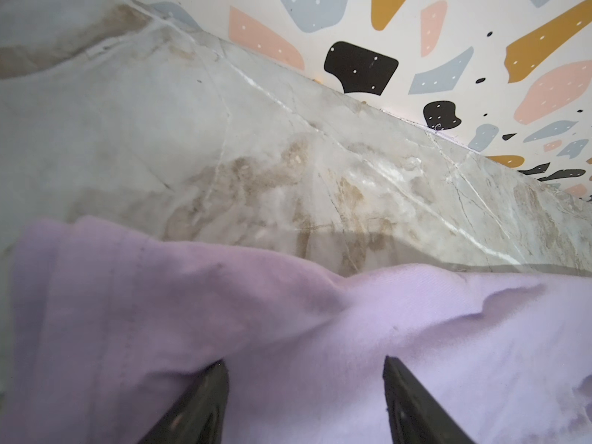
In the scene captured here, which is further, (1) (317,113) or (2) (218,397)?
(1) (317,113)

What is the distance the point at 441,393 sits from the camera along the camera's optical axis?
5.58 inches

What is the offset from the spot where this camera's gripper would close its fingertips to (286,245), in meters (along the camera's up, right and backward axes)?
(0.044, -0.007, -0.035)

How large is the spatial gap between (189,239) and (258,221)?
0.03m

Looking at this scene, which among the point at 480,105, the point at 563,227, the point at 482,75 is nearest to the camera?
the point at 482,75

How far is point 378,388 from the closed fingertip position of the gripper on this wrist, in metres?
0.05

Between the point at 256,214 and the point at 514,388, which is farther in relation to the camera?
the point at 514,388

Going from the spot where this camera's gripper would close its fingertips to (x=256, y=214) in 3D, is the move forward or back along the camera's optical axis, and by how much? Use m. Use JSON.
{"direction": "forward", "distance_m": 0.033}

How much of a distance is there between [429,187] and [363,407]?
0.15m

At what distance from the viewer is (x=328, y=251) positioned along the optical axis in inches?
5.36

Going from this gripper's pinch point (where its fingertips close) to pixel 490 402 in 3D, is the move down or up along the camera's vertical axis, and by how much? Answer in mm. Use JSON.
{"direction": "down", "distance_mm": 58}

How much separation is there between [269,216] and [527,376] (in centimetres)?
22.8

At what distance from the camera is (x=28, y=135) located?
0.10m

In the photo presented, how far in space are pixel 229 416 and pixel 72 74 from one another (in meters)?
0.14

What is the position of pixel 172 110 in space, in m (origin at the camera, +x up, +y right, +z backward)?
(0.049, -0.058, -0.122)

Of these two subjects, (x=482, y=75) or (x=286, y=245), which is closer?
(x=286, y=245)

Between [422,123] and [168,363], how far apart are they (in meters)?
0.27

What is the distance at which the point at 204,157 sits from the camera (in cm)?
12.2

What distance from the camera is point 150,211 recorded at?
10.5 cm

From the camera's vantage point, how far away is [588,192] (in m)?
0.38

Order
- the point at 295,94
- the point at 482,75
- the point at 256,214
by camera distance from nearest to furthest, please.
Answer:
the point at 256,214
the point at 295,94
the point at 482,75

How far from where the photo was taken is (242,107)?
140mm

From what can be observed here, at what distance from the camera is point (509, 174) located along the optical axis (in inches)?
10.28

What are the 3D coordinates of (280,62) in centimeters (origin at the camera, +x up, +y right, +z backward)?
(10.7, -1.1, -18.6)

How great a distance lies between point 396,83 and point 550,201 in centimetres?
25.3

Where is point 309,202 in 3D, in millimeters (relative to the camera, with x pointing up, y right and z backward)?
(9, 7, -140)

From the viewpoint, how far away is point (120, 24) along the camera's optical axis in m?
0.12
